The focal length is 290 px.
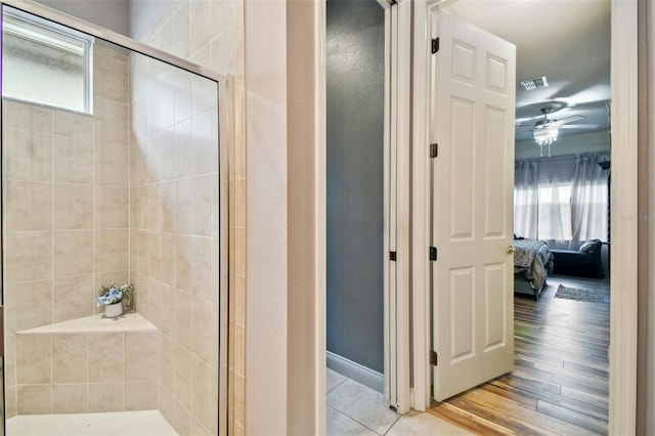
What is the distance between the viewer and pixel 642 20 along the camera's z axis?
46.3 inches

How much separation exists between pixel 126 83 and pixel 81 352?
1769mm

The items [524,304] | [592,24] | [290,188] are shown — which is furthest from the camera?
[524,304]

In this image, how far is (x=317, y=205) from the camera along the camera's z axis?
1.15 meters

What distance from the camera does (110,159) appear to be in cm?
204

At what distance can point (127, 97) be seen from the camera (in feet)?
6.81

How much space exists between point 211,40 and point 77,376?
6.62 feet

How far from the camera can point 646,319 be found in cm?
116

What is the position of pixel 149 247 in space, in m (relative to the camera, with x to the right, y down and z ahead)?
(-1.14, 0.19, 1.88)

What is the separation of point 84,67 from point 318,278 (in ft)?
7.11

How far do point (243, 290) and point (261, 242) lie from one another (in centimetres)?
22

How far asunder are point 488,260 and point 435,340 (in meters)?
0.66

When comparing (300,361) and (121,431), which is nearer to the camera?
(300,361)

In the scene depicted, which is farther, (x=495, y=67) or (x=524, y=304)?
(x=524, y=304)

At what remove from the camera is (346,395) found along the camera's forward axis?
1.92m

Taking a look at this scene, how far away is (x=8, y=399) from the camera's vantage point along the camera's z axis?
1594 mm

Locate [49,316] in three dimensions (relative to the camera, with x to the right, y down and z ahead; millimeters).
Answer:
(-1701, 604, 1795)

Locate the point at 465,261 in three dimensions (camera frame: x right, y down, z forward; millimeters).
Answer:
(881, 279, 1878)

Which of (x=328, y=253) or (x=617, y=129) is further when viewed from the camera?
(x=328, y=253)

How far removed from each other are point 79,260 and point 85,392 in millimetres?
798

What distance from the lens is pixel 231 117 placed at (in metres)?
1.21

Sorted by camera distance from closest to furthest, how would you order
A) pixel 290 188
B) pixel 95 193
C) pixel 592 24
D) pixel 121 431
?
pixel 290 188, pixel 121 431, pixel 95 193, pixel 592 24

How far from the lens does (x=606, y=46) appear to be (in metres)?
2.96
